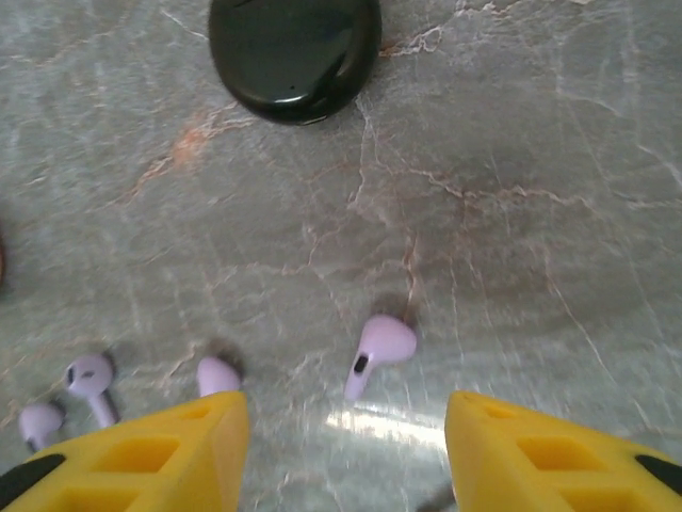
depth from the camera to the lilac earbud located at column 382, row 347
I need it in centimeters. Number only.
12.0
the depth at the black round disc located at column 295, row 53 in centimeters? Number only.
10.8
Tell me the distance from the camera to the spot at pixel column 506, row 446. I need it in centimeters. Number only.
6.6
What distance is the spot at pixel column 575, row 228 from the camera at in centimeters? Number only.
11.2
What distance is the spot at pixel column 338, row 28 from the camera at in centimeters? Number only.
10.4
